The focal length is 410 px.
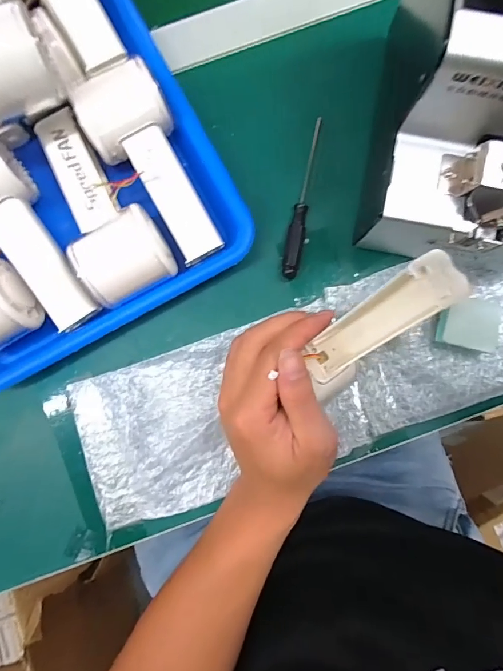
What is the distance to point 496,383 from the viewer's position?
12.71 inches

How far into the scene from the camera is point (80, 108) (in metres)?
0.281

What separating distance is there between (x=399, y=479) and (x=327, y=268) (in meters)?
0.265

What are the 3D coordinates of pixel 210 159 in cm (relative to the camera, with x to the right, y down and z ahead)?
(-3.2, -13.5, 31.2)

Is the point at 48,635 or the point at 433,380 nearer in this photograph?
the point at 433,380

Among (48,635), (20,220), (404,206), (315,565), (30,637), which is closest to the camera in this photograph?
(404,206)

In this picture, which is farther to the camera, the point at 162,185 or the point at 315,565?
the point at 315,565

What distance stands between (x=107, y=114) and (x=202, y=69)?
92 millimetres

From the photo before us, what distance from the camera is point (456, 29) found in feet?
0.629

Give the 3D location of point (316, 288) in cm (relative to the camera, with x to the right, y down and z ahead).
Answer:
(5.3, -3.8, 33.2)

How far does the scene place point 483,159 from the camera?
0.236 meters

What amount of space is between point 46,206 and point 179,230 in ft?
0.378

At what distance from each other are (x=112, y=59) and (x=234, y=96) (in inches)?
3.74

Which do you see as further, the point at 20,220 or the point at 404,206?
the point at 20,220

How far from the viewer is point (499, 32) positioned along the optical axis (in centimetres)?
19.2

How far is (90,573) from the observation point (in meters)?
0.776

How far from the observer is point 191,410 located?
0.328 metres

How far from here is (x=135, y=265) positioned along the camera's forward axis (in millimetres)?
296

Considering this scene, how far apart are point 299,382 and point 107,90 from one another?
0.240 m

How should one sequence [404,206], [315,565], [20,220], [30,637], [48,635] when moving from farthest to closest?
[48,635] → [30,637] → [315,565] → [20,220] → [404,206]

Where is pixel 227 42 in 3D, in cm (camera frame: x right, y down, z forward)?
(-1.9, -23.3, 32.3)

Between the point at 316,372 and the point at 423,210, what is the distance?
0.403 ft

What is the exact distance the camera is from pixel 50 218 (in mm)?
327
